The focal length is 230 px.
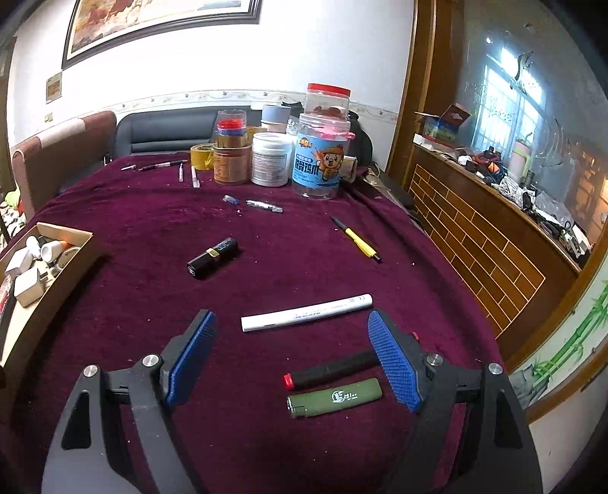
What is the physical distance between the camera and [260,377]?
0.577 ft

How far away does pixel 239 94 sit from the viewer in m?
1.36

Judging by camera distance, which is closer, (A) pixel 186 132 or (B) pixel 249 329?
(B) pixel 249 329

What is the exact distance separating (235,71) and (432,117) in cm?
130.2

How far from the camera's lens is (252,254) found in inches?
12.00

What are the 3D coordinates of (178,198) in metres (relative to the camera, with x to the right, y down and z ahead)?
(-0.217, -0.097, 0.405)

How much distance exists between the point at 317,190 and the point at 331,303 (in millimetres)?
268

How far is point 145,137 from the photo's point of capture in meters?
1.22

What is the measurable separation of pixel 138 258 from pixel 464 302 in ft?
1.44

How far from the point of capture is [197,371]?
0.08 metres

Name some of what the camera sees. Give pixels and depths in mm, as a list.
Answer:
- yellow pen [357, 239]: 349 mm
- black lipstick [212, 258]: 268 mm
- white marker [306, 311]: 227 mm
- yellow tape roll [201, 157]: 523 mm
- green lighter [334, 397]: 156 mm
- red cap [288, 382]: 164 mm

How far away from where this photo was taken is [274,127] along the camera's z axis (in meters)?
0.50

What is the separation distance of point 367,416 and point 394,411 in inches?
1.07

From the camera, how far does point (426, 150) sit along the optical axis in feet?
3.30

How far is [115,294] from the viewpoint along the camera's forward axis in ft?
0.70

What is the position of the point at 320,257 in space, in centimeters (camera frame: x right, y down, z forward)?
(3.9, 1.1, 31.5)

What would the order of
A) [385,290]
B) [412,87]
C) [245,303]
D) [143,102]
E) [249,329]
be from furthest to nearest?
[143,102] > [412,87] > [385,290] > [245,303] > [249,329]

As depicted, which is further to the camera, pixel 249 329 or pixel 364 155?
pixel 364 155
